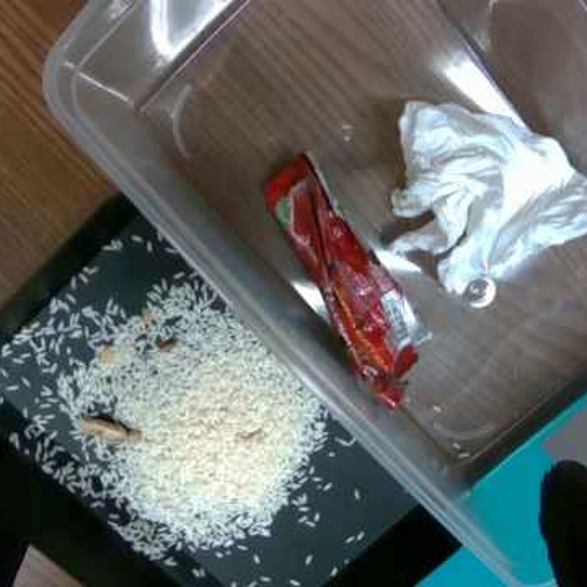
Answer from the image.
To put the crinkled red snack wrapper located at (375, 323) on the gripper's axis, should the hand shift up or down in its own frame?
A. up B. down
B
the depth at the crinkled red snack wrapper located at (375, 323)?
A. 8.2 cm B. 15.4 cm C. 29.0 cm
C
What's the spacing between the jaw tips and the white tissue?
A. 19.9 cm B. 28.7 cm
A
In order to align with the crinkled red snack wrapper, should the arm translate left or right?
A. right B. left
A
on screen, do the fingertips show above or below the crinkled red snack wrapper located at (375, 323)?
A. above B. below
B
